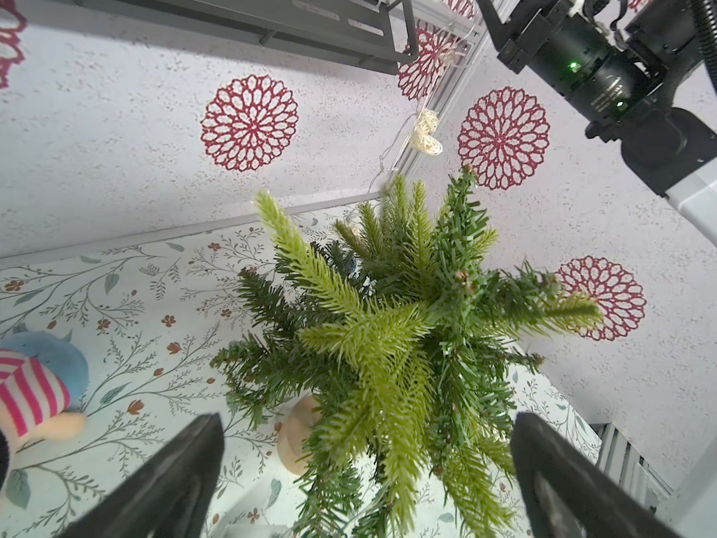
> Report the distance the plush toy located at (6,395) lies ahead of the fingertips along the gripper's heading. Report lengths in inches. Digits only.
5.2
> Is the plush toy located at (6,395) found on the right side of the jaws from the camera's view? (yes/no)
No
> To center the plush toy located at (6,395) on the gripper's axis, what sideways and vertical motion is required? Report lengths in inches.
left: 12.6 / down: 5.7
